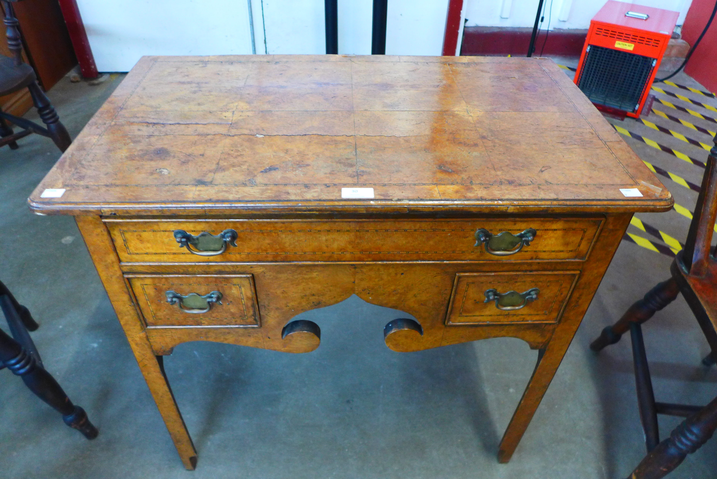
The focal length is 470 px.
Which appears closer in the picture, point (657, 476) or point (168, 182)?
point (168, 182)

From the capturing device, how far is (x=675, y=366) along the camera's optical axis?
208cm

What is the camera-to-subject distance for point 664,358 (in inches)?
83.3

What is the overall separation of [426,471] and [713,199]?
1322 millimetres

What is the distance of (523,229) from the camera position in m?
1.15

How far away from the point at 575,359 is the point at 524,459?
1.91ft

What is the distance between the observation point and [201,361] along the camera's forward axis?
2059 millimetres

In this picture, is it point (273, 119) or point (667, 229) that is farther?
point (667, 229)

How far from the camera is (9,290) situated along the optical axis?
2.06 metres

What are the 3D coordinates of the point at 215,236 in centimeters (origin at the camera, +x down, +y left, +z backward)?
(-1, 34, -112)

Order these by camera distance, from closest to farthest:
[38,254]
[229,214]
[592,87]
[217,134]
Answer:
[229,214] < [217,134] < [38,254] < [592,87]

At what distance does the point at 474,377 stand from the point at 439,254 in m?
1.03

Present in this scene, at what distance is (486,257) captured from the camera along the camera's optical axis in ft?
3.98

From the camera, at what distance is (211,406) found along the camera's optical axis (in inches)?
74.4

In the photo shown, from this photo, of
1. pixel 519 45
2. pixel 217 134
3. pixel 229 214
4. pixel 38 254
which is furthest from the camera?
pixel 519 45

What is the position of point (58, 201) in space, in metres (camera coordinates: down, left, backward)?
(-0.08, 0.66, -1.04)

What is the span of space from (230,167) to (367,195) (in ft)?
1.19

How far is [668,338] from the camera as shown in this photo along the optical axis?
221cm

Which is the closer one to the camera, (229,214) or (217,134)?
(229,214)

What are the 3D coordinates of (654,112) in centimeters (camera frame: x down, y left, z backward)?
(-107, -250, -396)

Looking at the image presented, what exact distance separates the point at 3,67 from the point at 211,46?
76.3 inches

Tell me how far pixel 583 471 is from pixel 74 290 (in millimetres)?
2389

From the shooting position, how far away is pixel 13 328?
1731mm
